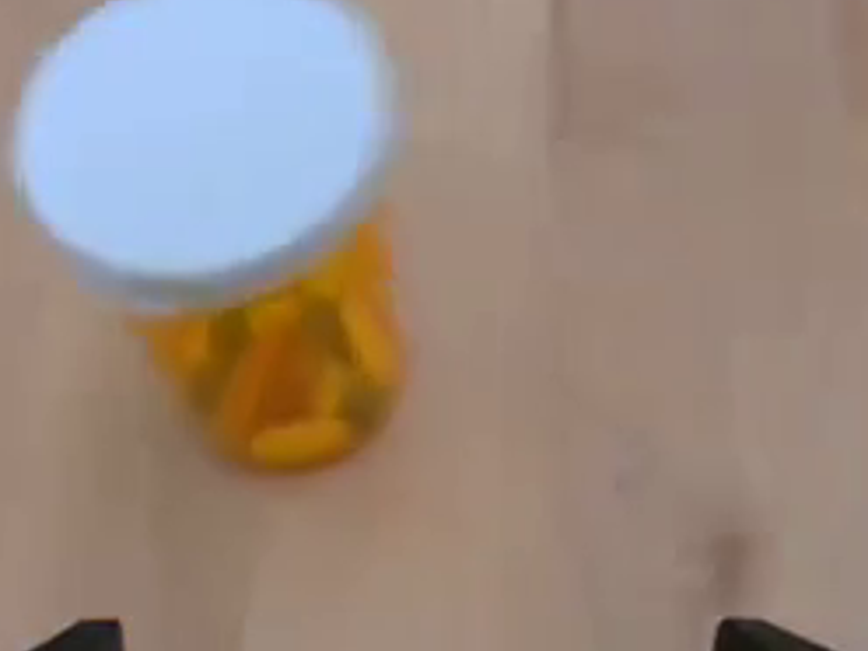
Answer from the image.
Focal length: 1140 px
**is the pale round cap at x=204, y=127 thinner than 20 mm across
A) No
B) Yes**
A

